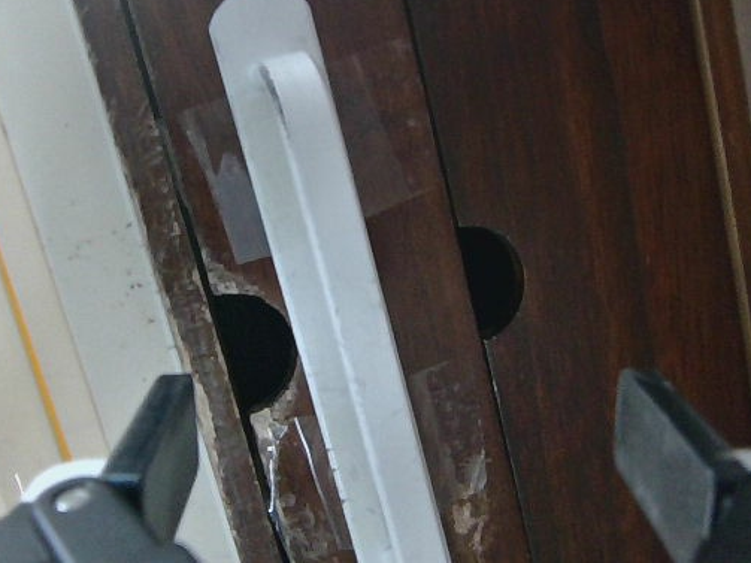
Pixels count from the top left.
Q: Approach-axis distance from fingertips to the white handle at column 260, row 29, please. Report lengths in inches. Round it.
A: It's 2 inches.
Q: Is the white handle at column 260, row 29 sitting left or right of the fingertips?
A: Hmm, left.
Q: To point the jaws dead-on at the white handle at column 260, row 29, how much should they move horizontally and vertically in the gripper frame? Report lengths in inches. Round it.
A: Shift 2 inches to the left and 3 inches up.
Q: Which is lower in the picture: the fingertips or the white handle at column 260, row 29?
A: The fingertips are lower in the picture.
